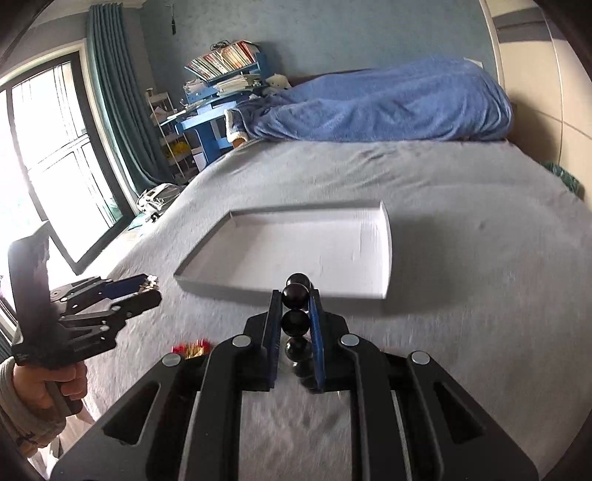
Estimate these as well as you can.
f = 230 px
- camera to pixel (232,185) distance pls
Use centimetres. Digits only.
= 67.3
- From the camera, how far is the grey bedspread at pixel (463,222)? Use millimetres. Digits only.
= 309
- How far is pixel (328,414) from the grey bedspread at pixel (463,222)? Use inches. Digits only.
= 13.9
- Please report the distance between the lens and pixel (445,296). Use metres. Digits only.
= 0.218
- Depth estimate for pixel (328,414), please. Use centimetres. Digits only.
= 15.6
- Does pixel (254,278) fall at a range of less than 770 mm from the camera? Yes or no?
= yes
